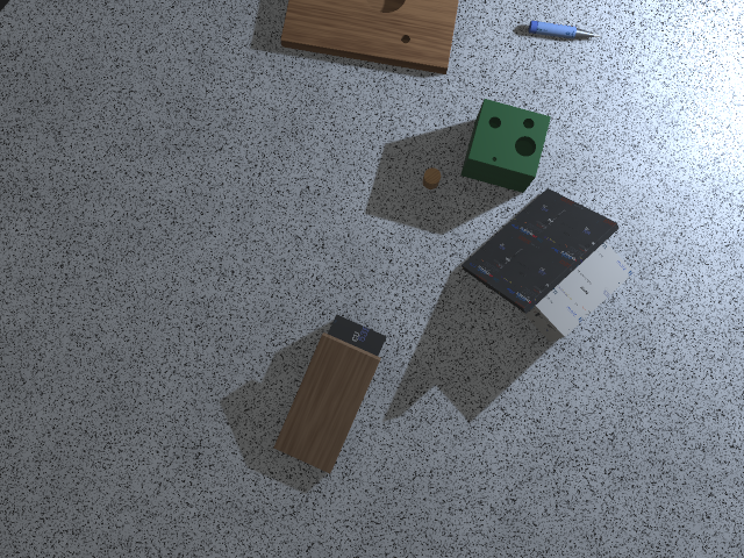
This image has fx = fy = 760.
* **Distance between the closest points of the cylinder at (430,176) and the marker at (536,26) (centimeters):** 21.4 cm
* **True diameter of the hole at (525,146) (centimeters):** 2.3 cm
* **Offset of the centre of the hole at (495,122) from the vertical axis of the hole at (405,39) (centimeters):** 15.5 cm
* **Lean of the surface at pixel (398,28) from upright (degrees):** 90 deg
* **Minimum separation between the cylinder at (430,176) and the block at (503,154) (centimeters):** 2.6 cm
